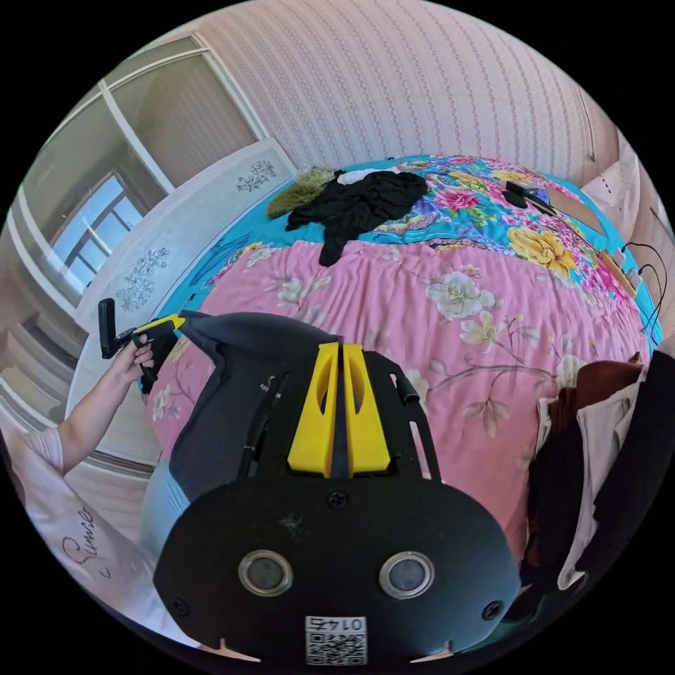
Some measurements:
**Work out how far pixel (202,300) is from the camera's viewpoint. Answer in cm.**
68.4 cm

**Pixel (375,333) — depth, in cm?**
32.8 cm

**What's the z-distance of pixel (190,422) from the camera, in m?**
0.360 m

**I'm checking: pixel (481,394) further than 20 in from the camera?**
no

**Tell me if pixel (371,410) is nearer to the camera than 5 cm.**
no

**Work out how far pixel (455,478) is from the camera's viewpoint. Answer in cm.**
18.5 cm

